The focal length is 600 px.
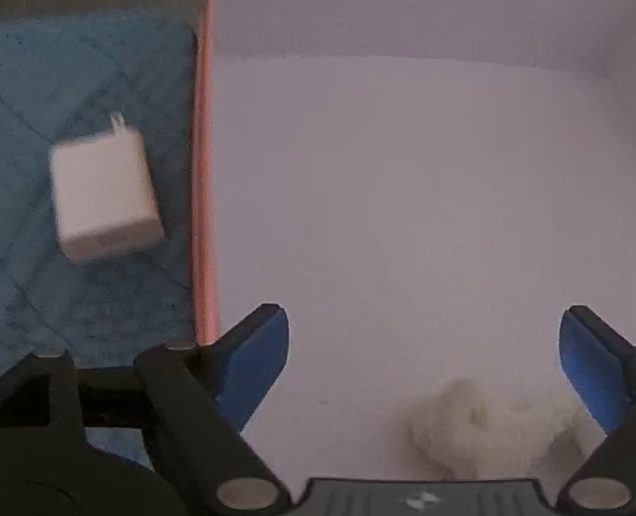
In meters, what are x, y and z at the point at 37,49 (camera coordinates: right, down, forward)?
(-0.182, -0.121, 0.328)

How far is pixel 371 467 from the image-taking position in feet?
0.862

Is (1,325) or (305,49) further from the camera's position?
(305,49)

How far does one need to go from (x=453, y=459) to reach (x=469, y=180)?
0.164m

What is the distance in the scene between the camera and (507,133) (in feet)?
1.158

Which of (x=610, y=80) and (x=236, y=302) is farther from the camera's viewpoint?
(x=610, y=80)

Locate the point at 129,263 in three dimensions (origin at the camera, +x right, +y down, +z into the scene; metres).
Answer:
(-0.094, 0.005, 0.284)

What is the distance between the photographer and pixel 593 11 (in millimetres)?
325

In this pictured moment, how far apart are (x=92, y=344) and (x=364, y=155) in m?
0.180

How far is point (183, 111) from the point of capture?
0.324m

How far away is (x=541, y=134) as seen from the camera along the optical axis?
35.6 cm

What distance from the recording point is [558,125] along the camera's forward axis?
36.1cm

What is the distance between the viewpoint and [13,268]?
0.907 feet

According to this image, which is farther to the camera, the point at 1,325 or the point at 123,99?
the point at 123,99

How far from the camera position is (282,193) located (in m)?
0.315

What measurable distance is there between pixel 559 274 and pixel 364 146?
0.436 feet

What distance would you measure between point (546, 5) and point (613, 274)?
0.563ft
